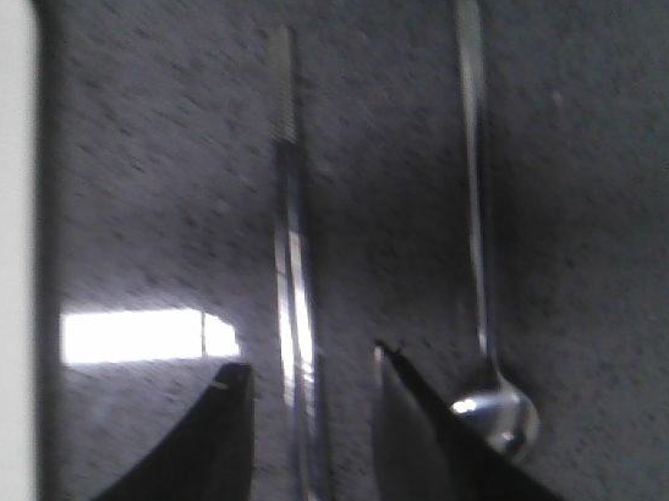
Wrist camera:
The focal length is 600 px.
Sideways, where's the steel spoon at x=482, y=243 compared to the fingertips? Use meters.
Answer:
0.059 m right
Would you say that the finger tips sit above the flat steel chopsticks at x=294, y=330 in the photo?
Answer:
no
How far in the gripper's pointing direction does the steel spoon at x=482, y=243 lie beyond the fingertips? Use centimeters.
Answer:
10.3 cm
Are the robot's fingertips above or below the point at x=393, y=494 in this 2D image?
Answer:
above
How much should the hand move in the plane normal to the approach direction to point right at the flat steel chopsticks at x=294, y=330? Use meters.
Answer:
0.007 m left; 0.033 m down
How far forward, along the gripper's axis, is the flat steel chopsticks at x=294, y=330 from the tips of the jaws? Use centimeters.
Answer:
9.0 cm
